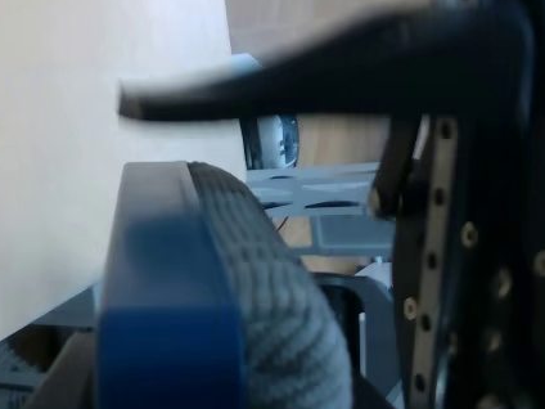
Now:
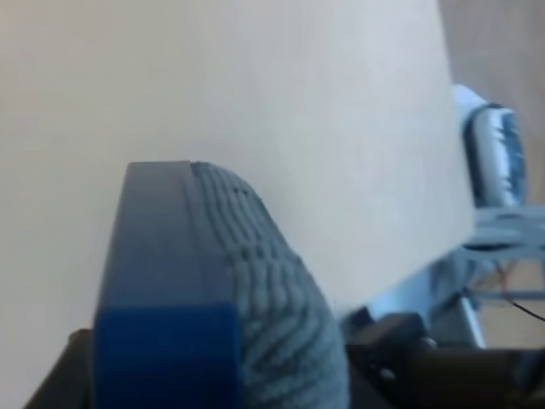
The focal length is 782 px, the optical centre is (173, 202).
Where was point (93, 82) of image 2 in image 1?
out of view
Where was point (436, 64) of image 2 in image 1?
[216, 29]
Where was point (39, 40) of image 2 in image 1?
out of view
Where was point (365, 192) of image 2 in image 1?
[142, 148]
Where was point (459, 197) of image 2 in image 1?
[232, 158]
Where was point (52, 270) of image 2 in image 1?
out of view
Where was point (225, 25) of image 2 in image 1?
out of view
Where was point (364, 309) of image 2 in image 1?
hidden
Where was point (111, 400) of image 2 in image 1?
on the gripper
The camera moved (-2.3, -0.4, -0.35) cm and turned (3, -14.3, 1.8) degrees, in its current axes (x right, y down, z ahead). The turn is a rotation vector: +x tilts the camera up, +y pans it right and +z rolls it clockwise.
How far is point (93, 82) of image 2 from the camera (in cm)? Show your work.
Match in image 1: out of view, so can't triangulate
Depth: about 47.5 cm
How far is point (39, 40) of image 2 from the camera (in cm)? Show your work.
Match in image 1: out of view, so can't triangulate
Depth: about 44.8 cm
